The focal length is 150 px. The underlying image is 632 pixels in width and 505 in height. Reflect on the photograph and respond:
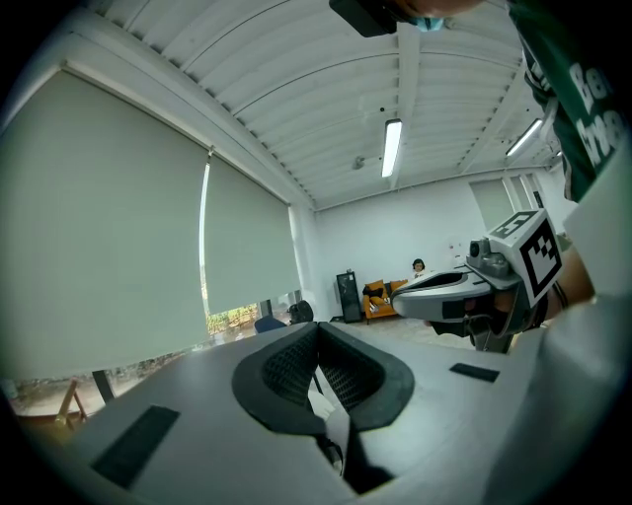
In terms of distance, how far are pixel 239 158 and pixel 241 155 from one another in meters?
0.047

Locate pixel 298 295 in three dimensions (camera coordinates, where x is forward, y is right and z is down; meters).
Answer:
(2.909, -0.359, 0.953)

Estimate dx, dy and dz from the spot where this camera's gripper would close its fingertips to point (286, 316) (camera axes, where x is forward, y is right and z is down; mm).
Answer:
(2442, -548, 1188)

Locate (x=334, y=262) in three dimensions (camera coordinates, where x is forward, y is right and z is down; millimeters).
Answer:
(3961, 473, 395)

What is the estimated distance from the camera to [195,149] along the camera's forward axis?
1.152 m

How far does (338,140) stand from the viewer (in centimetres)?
208.9

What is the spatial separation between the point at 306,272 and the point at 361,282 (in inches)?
62.38

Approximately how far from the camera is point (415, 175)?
3.333 meters

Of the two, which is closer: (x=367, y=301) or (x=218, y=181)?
(x=218, y=181)

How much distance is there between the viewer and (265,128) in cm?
164.0

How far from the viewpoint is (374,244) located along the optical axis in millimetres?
3685

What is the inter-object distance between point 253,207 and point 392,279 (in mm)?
3408

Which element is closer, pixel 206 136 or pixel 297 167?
pixel 206 136

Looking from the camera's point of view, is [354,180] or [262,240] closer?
[262,240]

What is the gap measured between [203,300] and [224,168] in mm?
1552

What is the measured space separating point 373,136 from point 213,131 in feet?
7.607

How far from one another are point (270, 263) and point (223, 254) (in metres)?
0.799

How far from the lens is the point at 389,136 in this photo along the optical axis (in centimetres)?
158.2

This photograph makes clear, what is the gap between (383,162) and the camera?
2.161 metres

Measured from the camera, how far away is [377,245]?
3660 millimetres

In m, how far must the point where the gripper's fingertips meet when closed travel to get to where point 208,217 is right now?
1.640

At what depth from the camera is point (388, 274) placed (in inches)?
136.73

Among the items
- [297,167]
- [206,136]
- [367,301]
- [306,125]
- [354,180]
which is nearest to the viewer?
[206,136]

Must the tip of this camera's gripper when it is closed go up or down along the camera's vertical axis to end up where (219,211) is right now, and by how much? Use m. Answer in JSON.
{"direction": "up", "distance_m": 0.451}

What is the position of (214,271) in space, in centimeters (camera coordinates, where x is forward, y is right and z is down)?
(124.0, -95.8, 22.3)

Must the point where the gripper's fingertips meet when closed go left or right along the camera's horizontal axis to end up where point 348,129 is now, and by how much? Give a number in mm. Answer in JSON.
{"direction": "right", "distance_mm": 468}

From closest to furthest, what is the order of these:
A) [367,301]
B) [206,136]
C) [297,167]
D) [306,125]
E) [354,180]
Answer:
1. [206,136]
2. [306,125]
3. [297,167]
4. [367,301]
5. [354,180]
